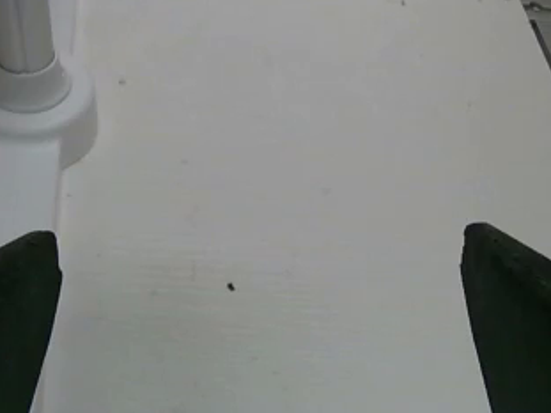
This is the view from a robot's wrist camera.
direct distance the surface at (155, 318)–the surface at (266, 364): 0.048 metres
d(the surface at (133, 318), the surface at (52, 270)): 0.143 metres
depth at the surface at (236, 263): 0.310 metres
which farther the surface at (155, 318) or the surface at (473, 73): the surface at (473, 73)
